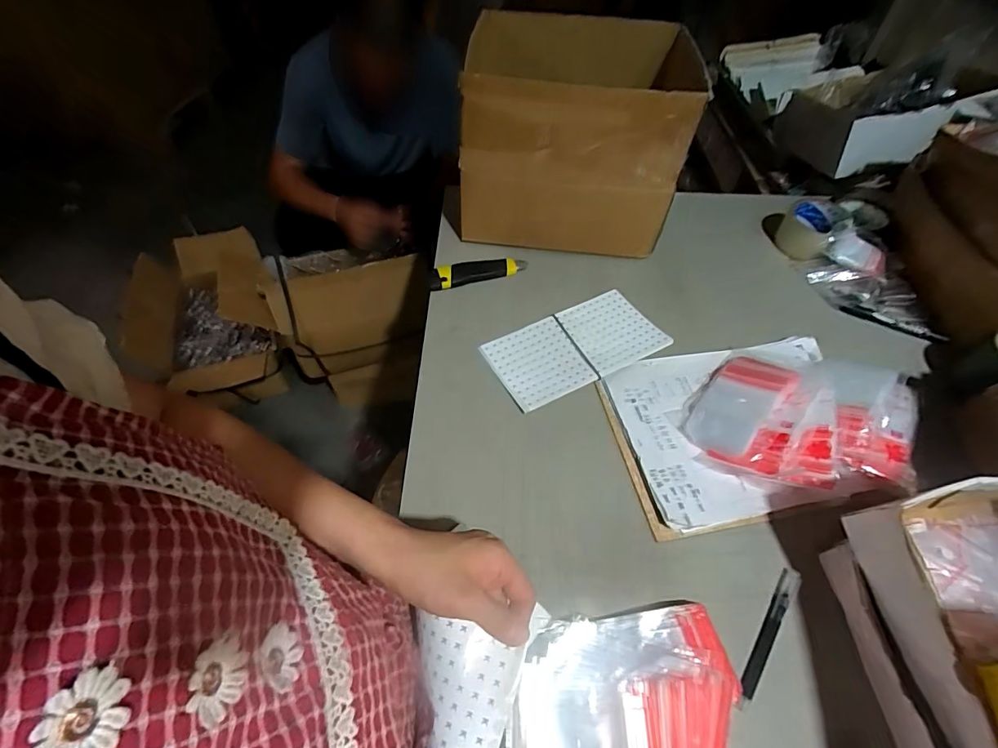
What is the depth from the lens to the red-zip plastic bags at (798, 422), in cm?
53.6
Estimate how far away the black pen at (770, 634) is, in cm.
42.3
